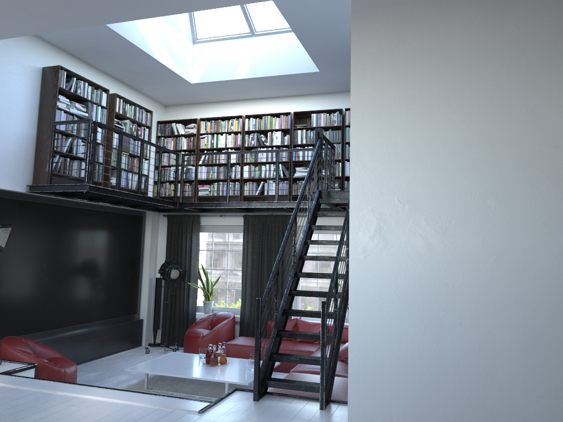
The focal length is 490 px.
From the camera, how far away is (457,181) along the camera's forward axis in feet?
10.8

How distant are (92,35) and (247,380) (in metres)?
4.83

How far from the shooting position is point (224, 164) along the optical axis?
878 centimetres

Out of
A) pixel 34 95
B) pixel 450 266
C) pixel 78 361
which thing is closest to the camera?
pixel 450 266

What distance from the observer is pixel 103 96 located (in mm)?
7405

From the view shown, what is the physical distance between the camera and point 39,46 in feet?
21.5

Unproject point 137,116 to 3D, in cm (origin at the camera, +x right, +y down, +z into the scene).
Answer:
(-242, -127, 820)

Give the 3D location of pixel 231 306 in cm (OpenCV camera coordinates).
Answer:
(-89, 208, 876)

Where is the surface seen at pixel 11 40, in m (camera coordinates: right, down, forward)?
(-3.40, -1.90, 6.14)

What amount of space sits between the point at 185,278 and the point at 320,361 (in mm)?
4702

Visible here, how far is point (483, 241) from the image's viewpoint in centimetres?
320

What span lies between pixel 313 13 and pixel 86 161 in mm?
3318

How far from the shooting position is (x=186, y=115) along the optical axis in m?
9.38

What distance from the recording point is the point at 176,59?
25.4 feet

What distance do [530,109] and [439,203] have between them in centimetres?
85

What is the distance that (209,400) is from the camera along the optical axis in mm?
5703

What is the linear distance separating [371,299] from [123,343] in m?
6.18

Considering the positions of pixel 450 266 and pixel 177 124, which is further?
pixel 177 124

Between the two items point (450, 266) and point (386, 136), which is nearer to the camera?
point (450, 266)

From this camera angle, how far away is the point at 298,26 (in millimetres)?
6033

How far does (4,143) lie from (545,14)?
5900mm

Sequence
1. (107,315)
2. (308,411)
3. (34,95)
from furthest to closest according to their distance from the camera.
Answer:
(107,315) > (34,95) > (308,411)

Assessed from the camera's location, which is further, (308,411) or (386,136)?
(308,411)
